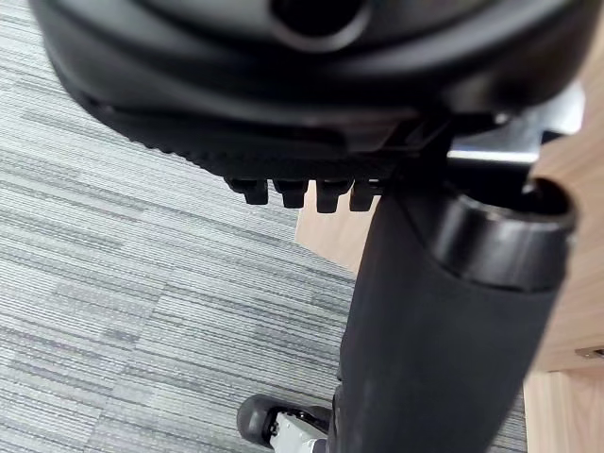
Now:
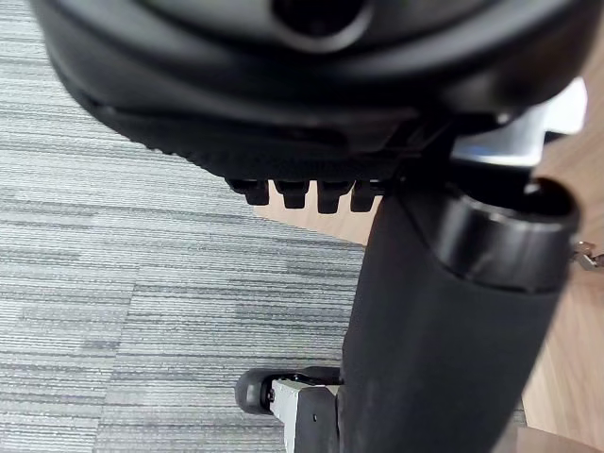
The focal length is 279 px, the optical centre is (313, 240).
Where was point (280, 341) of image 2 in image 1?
[291, 371]
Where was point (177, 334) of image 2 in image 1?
[194, 341]
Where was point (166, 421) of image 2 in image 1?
[165, 428]
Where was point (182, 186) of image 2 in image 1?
[230, 200]
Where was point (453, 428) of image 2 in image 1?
on the gripper
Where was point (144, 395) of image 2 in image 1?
[150, 396]
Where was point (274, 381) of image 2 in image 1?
[279, 414]
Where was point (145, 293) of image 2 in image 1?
[174, 295]
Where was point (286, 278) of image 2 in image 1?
[309, 309]
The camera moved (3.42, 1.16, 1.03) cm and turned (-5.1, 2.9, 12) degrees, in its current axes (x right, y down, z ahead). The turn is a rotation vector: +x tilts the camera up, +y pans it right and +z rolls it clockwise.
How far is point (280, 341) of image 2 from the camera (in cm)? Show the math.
Match in image 1: (291, 371)
Lens distortion: small
Corrected for the turn = (291, 371) rotated by (5.1, -2.9, -12) degrees = (302, 345)
Parallax in x = 302 - 280 = 22 px
Pixels from centre = 302 - 313 = -11 px
Depth = (focal length * move right - pixels from centre * move ahead) / parallax = (279 * 3.42 - (-11) * 1.03) / 22 = (954.18 - (-11.33)) / 22 = 965.51 / 22 = 43.9 cm
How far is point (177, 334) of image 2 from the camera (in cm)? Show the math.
Match in image 1: (194, 341)
Lens distortion: small
Corrected for the turn = (194, 341) rotated by (5.1, -2.9, -12) degrees = (202, 339)
Parallax in x = 202 - 177 = 25 px
Pixels from centre = 202 - 313 = -111 px
Depth = (focal length * move right - pixels from centre * move ahead) / parallax = (279 * 3.42 - (-111) * 1.03) / 25 = (954.18 - (-114.33)) / 25 = 1068.51 / 25 = 42.7 cm
